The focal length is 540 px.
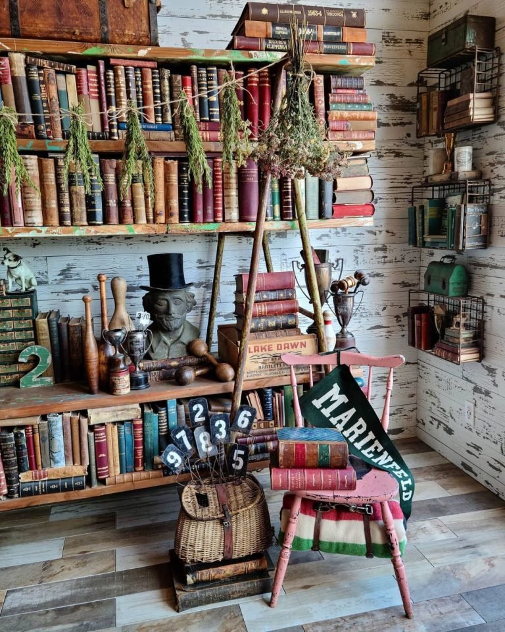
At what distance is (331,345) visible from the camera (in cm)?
242

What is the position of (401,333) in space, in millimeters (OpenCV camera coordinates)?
(850, 99, 3064)

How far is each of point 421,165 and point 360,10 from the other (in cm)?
98

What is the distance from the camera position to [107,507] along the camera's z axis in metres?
2.50

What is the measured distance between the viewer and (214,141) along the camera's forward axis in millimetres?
2188

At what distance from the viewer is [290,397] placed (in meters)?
2.37

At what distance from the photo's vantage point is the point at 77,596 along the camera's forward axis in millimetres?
1900

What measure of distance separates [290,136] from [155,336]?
1070 millimetres

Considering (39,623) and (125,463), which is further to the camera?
(125,463)

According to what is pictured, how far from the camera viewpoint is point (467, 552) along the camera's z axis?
2.09m

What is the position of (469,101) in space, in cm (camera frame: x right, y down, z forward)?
(94, -93, 233)

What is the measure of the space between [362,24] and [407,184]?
94 centimetres

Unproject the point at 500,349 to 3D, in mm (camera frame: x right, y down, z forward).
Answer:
(1133, 155, 2457)

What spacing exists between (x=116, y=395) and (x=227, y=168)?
1.03m

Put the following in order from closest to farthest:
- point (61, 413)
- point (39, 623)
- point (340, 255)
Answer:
point (39, 623), point (61, 413), point (340, 255)

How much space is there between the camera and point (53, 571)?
2041 mm

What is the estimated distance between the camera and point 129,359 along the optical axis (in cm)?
228

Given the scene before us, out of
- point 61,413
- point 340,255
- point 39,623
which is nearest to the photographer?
point 39,623

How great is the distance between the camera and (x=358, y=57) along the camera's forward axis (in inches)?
88.4

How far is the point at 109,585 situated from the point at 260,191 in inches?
62.2

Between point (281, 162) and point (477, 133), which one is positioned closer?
point (281, 162)

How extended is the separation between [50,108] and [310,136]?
3.26ft

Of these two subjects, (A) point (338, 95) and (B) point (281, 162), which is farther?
(A) point (338, 95)
